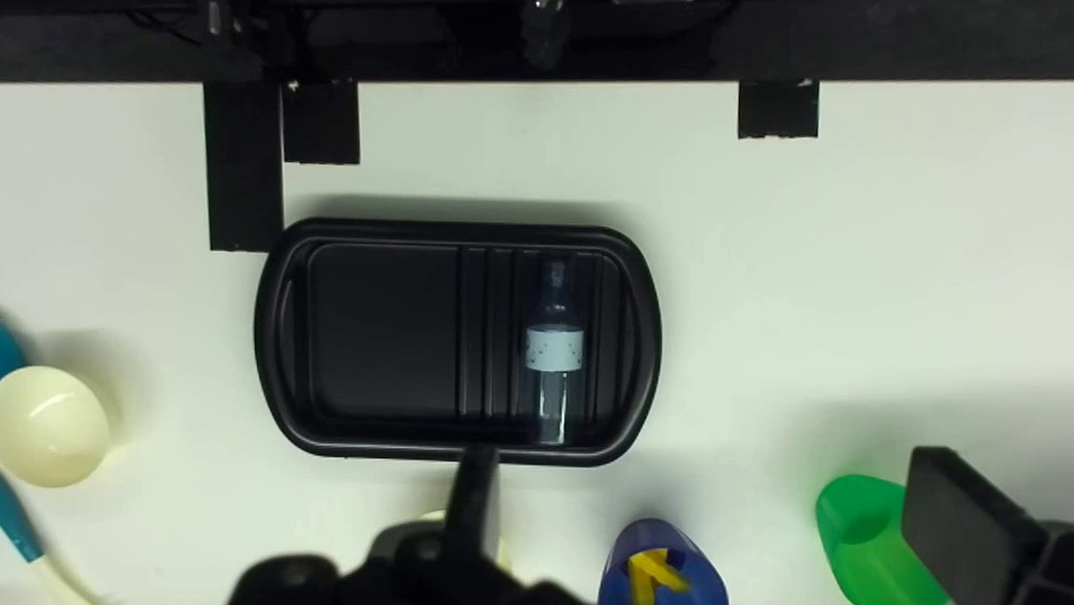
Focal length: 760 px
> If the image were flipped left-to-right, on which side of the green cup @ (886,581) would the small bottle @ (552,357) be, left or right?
right
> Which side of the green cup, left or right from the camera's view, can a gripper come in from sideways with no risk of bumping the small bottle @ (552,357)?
right
